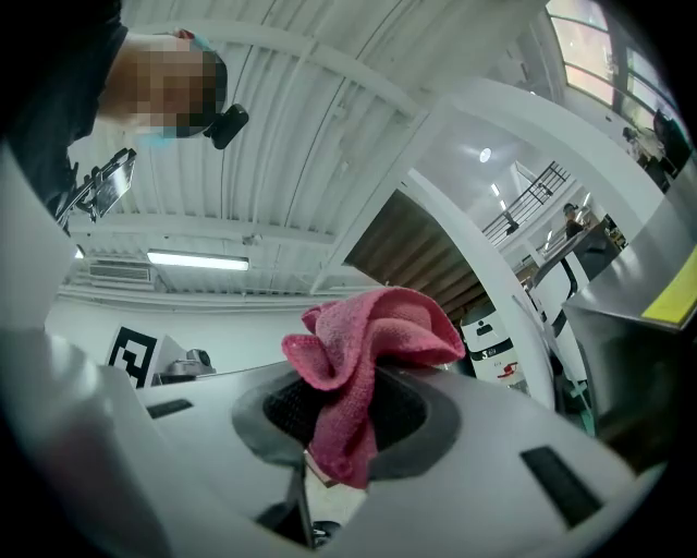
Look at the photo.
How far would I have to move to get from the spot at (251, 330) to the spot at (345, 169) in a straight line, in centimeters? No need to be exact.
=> 270cm
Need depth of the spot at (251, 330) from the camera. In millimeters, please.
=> 2448mm
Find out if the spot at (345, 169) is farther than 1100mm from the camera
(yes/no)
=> yes
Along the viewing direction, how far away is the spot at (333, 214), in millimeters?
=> 1920mm
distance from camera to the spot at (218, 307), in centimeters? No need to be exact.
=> 230cm
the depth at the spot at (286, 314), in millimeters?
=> 2915mm
